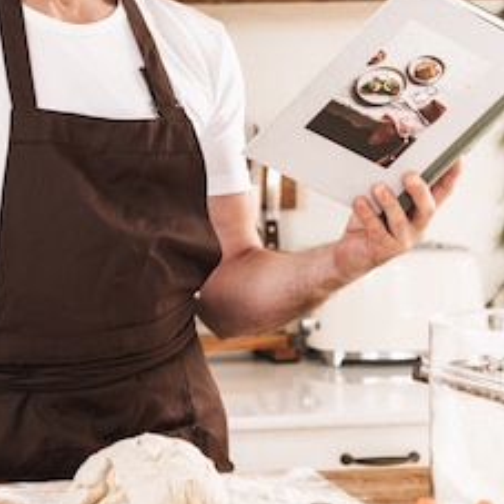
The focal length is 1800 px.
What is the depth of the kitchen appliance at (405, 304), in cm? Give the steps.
Opposite edges: (320, 357), (479, 262)
Real size ≈ 41.0 cm
Apparent size = √((479 - 320)² + (357 - 262)²) = 185 px
Depth = focal length × real size / apparent size = 1800 × 41.0 / 185 = 398.9 cm
